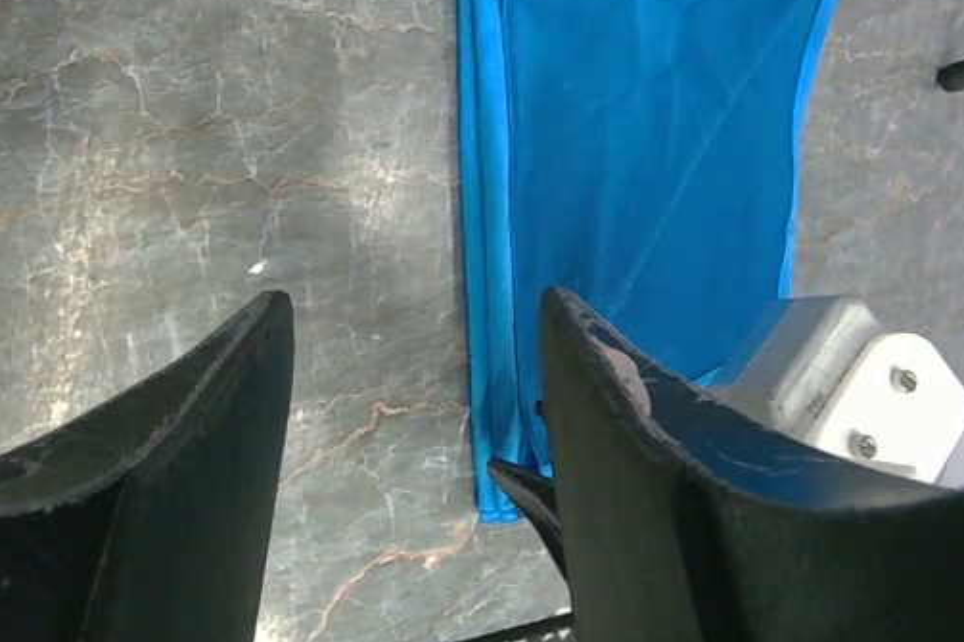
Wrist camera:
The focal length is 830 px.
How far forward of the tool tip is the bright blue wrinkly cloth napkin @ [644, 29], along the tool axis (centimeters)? Approximately 19.7 centimeters
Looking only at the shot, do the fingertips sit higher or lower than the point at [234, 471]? Higher
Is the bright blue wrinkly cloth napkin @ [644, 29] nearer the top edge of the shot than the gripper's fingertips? Yes
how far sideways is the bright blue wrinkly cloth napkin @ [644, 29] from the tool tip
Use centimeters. Right by 9.6 centimeters
